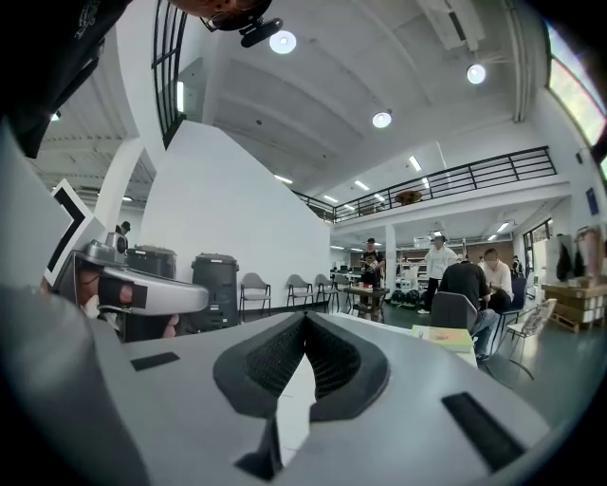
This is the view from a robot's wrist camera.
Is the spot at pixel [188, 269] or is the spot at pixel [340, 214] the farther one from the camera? The spot at pixel [340, 214], I'd say.
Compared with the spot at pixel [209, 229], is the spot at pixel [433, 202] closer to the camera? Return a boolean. False
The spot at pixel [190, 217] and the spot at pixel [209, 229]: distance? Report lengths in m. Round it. It's about 0.4 metres.
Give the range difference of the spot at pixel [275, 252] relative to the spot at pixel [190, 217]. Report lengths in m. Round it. Approximately 0.9 metres.
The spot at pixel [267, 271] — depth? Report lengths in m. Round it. Maybe 2.6 metres.
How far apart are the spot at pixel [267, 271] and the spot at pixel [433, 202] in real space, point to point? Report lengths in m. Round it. Straight line: 4.2 metres.
